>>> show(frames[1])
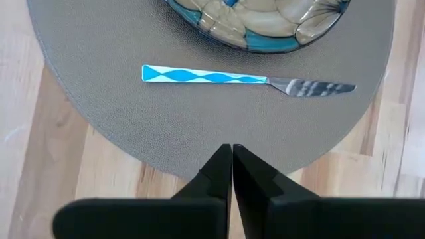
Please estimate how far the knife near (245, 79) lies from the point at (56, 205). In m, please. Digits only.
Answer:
0.207
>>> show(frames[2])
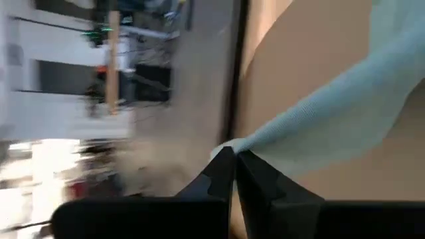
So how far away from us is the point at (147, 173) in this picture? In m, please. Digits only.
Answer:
3.972
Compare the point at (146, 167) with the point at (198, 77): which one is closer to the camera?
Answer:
point at (198, 77)
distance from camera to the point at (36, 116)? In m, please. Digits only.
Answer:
3.594
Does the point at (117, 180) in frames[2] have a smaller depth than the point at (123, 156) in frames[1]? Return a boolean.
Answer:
false
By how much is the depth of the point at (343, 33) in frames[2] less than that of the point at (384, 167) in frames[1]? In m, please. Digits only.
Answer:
0.038
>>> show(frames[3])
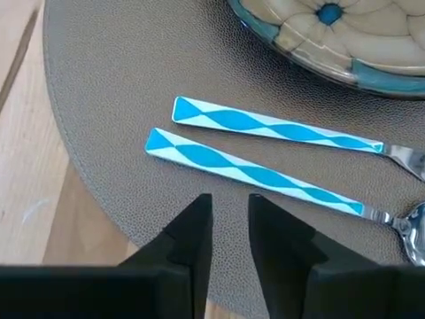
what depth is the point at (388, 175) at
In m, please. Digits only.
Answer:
0.167
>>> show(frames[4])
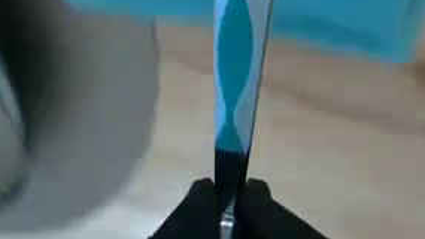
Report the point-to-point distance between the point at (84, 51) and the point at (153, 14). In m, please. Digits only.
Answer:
0.040
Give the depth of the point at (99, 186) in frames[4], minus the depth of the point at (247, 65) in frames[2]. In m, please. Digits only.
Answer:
-0.078
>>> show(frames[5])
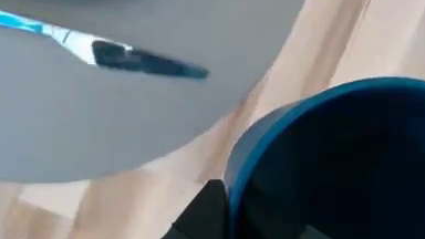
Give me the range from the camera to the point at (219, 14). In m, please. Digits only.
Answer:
0.250
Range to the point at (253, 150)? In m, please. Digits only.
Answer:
0.087
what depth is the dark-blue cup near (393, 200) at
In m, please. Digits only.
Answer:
0.135
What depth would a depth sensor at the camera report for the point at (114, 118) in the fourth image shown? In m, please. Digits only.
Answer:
0.227
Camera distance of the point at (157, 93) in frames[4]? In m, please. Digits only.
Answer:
0.210
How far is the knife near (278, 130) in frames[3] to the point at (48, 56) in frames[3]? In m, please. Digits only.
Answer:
0.146
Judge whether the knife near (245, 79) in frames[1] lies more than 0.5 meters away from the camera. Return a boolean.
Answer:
false
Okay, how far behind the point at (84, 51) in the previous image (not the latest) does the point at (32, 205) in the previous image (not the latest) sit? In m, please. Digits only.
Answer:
0.097
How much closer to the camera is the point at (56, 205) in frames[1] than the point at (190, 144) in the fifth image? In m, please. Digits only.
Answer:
0.066
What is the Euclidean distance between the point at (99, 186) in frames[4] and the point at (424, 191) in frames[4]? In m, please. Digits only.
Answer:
0.165
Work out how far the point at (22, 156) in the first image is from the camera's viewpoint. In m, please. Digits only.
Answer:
0.180
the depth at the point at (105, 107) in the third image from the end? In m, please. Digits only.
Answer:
0.168
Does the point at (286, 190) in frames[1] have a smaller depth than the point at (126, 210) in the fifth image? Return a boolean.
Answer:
true
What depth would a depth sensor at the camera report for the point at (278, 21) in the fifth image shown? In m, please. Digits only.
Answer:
0.257
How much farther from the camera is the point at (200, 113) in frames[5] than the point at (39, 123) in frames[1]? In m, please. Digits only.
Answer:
0.069
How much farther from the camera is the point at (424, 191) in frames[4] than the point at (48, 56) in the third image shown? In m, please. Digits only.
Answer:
0.042
